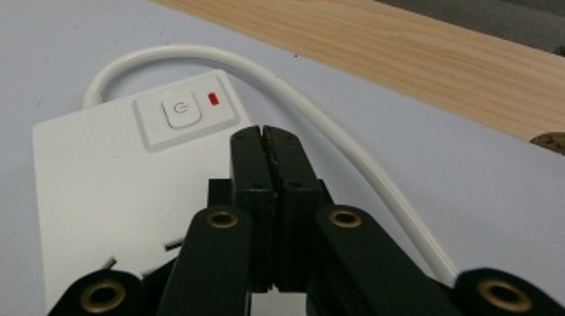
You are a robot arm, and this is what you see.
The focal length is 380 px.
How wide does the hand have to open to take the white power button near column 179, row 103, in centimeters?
1.3cm

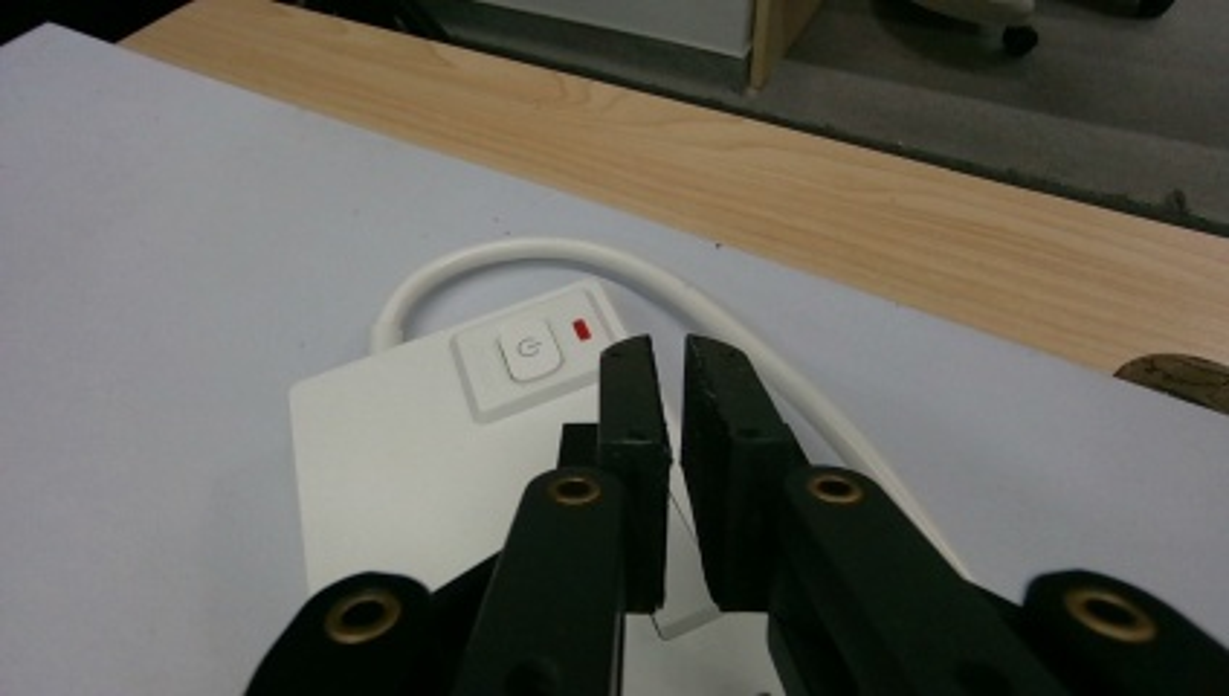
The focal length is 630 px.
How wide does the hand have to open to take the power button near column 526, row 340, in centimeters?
1.3cm

